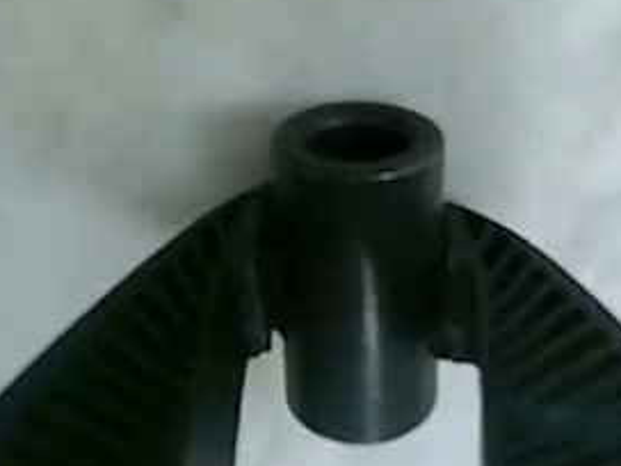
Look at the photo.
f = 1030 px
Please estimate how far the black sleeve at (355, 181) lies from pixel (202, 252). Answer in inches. Estimated: 0.8 inches.
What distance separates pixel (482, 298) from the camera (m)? 0.113 metres.
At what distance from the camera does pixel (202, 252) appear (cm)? 12.3 centimetres, roughly.
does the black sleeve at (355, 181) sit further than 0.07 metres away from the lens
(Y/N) Y.
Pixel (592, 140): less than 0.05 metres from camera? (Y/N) N.
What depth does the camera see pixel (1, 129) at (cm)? Somewhere near 13.3 centimetres.
